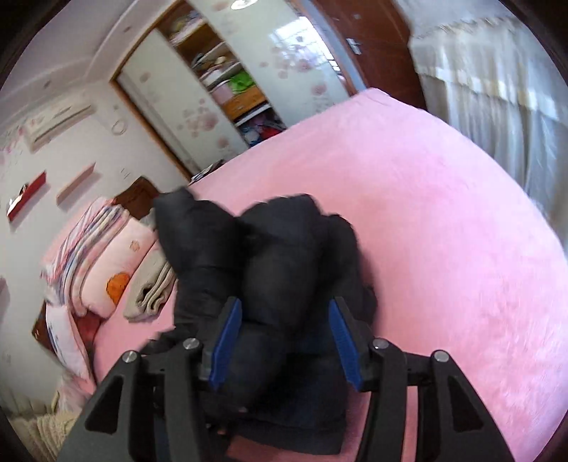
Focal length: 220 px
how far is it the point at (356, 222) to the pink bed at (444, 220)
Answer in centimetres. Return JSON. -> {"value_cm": 14.1}
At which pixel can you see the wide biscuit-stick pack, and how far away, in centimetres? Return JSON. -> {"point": null, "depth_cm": null}
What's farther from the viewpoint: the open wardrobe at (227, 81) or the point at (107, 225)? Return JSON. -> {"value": "open wardrobe at (227, 81)"}
